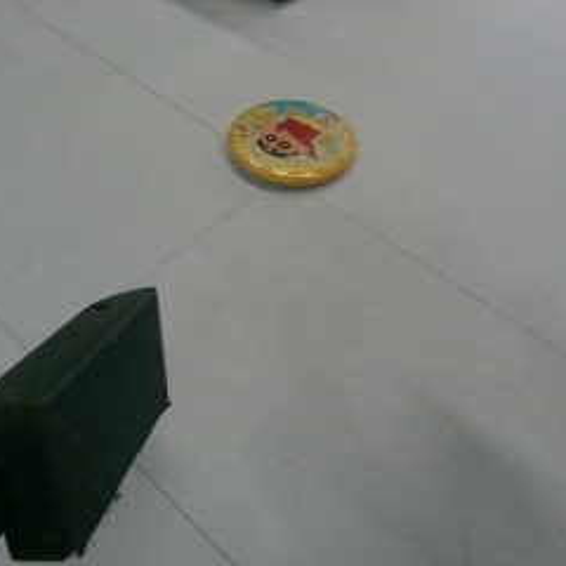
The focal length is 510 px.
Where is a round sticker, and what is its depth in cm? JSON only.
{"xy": [291, 142], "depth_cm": 17.3}
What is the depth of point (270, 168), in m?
0.166
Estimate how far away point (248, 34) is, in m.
0.222
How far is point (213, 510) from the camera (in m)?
0.112
